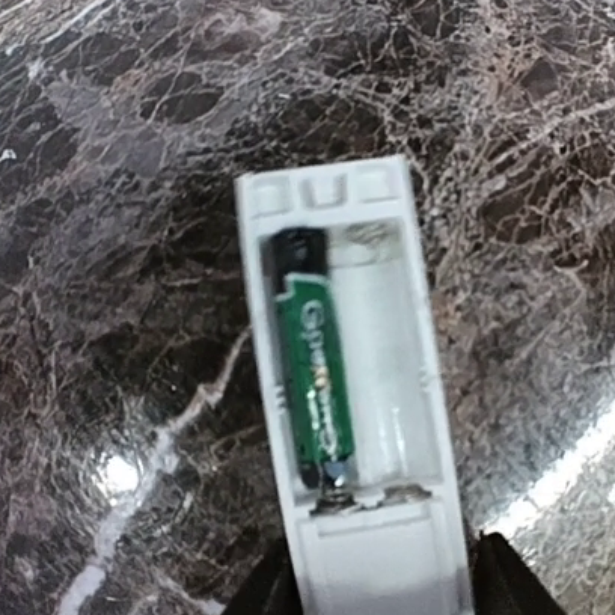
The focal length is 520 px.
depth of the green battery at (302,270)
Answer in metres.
approx. 0.082 m

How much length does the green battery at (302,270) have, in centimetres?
approx. 4.3 cm

